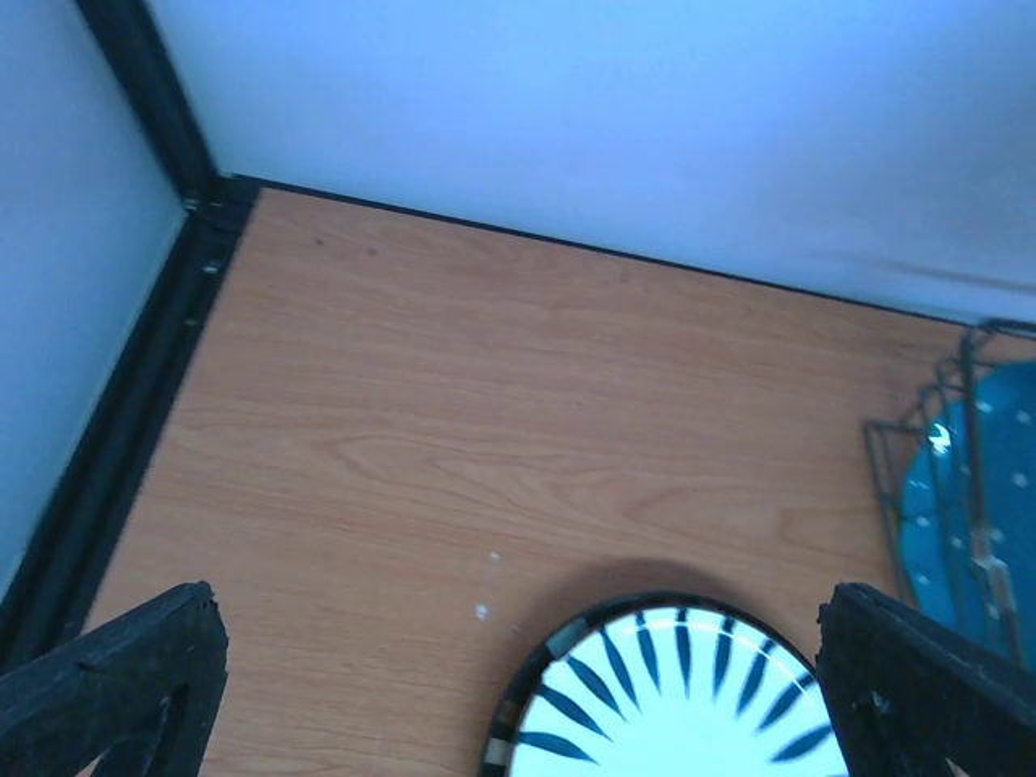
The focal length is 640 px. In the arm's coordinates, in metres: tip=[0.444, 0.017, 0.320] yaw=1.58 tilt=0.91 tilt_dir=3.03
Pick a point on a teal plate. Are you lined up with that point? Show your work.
Teal plate: pixel (1014, 470)
Going straight down, the gripper lands at: (441, 686)
Gap right in the image ≈ 0.327 m
Gap up in the image ≈ 0.113 m
Image right, in the arm's axes = (cos(yaw), sin(yaw)) = (cos(1.58), sin(1.58)) = (-0.009, 1.000)
Image up, in the arm's axes = (-sin(yaw), cos(yaw)) = (-1.000, -0.009)
Move = gap right × image right + gap up × image up = 0.327 × (-0.009, 1.000) + 0.113 × (-1.000, -0.009) = (-0.116, 0.326) m
Target = tip + move = (0.444, 0.017) + (-0.116, 0.326) = (0.328, 0.343) m
Distance to move = √((-0.116)² + 0.326²) = 0.346 m
Lined up (within 0.02 m)? 0.346 ≥ 0.02, so no
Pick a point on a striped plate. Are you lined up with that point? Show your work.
Striped plate: pixel (672, 696)
Going straight down, the gripper lands at: (441, 686)
Gap right in the image ≈ 0.131 m
Gap up in the image ≈ -0.006 m
Image right, in the arm's axes = (cos(yaw), sin(yaw)) = (cos(1.58), sin(1.58)) = (-0.009, 1.000)
Image up, in the arm's axes = (-sin(yaw), cos(yaw)) = (-1.000, -0.009)
Move = gap right × image right + gap up × image up = 0.131 × (-0.009, 1.000) + (-0.006) × (-1.000, -0.009) = (0.005, 0.131) m
Target = tip + move = (0.444, 0.017) + (0.005, 0.131) = (0.449, 0.148) m
Distance to move = √(0.005² + 0.131²) = 0.131 m
Lined up (within 0.02 m)? 0.131 ≥ 0.02, so no
